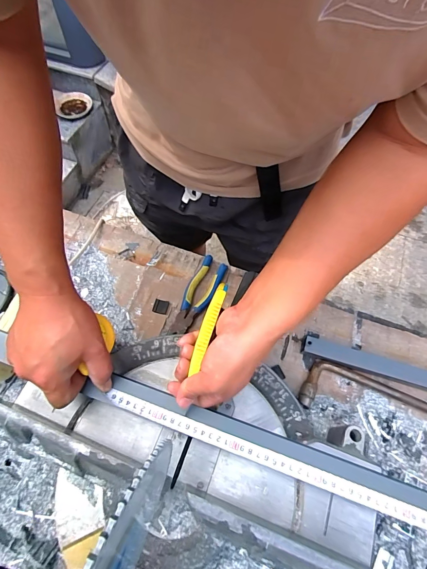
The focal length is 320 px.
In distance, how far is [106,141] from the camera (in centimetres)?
168.5

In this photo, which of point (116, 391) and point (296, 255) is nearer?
point (296, 255)

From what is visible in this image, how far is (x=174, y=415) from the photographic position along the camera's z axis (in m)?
0.394

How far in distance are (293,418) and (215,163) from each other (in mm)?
394

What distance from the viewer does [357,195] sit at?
1.018ft

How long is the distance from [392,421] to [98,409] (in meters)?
0.444

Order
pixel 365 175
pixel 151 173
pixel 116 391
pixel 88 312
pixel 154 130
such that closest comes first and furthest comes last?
pixel 365 175 → pixel 88 312 → pixel 116 391 → pixel 154 130 → pixel 151 173

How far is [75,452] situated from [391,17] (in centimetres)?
45.1

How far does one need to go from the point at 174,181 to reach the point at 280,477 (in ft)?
1.620

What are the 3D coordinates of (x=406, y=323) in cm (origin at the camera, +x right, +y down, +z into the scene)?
(80.6, 16.1, 133.1)

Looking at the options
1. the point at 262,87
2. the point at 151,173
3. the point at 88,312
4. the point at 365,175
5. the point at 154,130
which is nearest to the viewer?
the point at 262,87

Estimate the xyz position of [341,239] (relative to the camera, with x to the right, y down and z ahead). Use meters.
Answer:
(0.127, -0.045, 0.316)

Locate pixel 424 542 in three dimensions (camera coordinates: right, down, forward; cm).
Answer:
(28.8, 35.1, 43.5)

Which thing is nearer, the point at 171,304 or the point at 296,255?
the point at 296,255

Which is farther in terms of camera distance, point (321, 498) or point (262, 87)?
point (321, 498)

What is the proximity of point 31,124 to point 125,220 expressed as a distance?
4.258 ft

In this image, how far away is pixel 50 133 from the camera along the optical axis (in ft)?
1.039

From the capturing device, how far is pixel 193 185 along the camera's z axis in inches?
21.63

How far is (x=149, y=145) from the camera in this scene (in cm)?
53.5

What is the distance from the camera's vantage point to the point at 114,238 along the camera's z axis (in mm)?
640

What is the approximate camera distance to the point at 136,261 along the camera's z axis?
0.619 m

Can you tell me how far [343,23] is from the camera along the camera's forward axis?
0.194 metres

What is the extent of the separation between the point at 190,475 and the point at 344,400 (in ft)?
0.891
